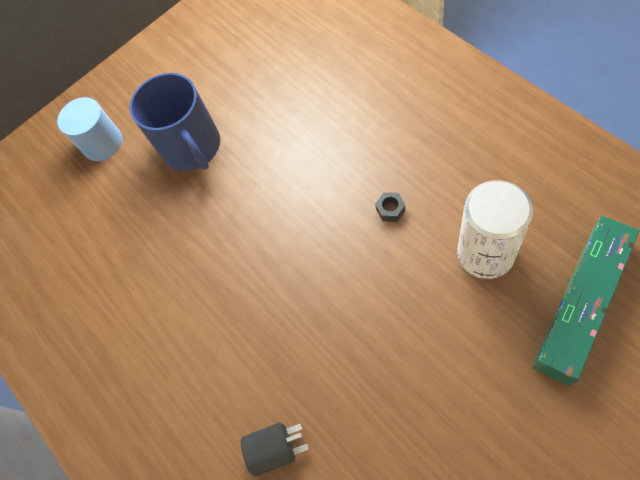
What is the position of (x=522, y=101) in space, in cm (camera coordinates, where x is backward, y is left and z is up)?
(-77.1, -26.6, 18.2)

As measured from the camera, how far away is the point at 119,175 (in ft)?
2.690

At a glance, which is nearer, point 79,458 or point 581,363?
point 581,363

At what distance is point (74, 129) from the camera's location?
780 mm

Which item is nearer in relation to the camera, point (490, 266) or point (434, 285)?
point (490, 266)

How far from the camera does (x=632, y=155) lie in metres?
0.717

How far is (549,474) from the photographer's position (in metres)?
0.590

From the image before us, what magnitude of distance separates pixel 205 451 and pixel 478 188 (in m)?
0.410

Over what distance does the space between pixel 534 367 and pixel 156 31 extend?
28.92 inches

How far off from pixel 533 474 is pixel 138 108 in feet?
2.062

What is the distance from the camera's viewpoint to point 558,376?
0.610 metres

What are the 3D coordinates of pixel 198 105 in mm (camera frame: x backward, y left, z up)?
(-735, 152, 169)

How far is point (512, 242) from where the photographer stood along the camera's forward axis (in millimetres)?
587

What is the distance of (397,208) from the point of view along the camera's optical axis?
71.6 centimetres

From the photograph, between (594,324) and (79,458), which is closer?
(594,324)

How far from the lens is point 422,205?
73.2 cm

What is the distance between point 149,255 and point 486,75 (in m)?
0.511
